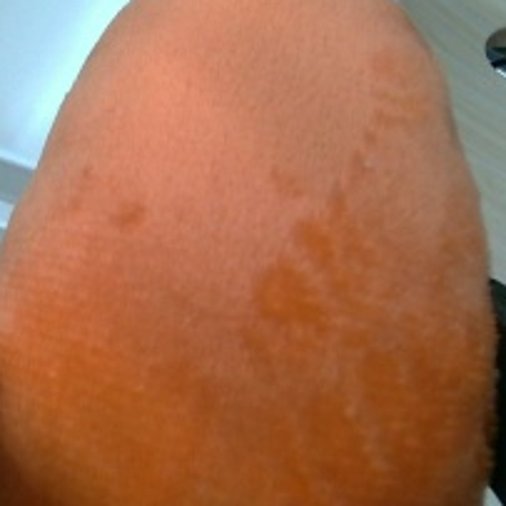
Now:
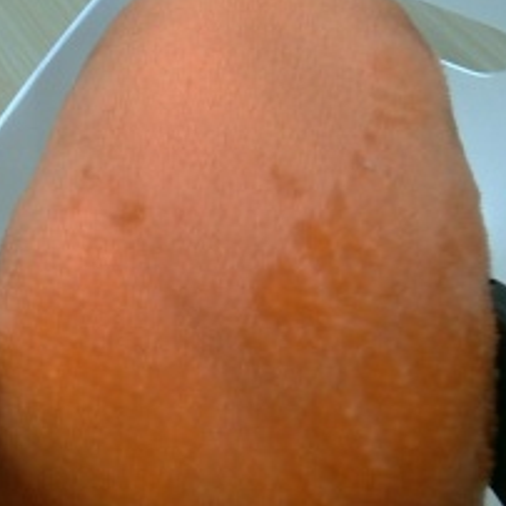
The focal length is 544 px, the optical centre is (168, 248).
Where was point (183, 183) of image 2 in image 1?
moved
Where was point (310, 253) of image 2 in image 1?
moved
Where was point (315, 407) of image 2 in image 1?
moved
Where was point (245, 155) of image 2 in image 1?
moved
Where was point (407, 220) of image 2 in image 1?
moved
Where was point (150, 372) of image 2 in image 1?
moved
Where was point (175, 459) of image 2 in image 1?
moved
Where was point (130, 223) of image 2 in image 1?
moved
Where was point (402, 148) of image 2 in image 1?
moved
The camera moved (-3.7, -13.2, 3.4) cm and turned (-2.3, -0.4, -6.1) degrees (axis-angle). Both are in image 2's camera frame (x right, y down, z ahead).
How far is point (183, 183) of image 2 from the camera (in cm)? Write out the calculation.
Match in image 1: it moved, so can't triangulate
Depth ≈ 6.2 cm
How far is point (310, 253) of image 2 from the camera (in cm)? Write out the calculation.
Match in image 1: it moved, so can't triangulate
Depth ≈ 5.8 cm
